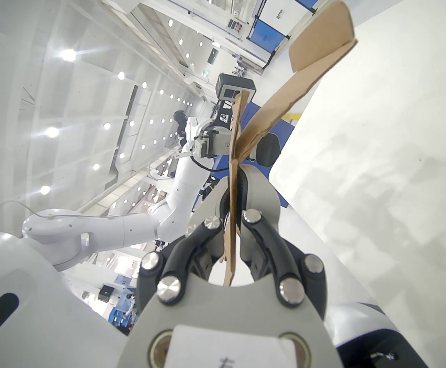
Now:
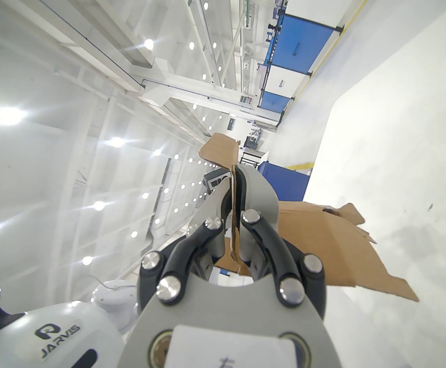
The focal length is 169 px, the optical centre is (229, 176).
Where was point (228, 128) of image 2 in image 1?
[209, 60]
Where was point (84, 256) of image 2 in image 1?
[41, 186]
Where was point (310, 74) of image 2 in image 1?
[314, 11]
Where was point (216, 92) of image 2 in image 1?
[199, 7]
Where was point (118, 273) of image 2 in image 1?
[81, 204]
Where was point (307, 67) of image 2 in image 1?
[312, 1]
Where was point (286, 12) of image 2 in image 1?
out of view
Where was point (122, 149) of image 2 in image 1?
[77, 66]
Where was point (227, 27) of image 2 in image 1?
out of view
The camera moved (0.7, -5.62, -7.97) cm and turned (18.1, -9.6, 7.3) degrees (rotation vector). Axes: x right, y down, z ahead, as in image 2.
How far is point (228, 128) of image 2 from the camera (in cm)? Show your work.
In image 1: (209, 60)
Lens distortion: small
With the camera's turn undone = (209, 60) rotated by (-18.1, 9.6, -7.3) degrees = (229, 128)
Disparity in x = 229 - 228 = 1 px, too small to triangulate
Estimated depth ≈ 671.9 cm
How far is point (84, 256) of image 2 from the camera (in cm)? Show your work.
In image 1: (41, 186)
Lens distortion: too large to triangulate
Estimated depth ≈ 356.6 cm
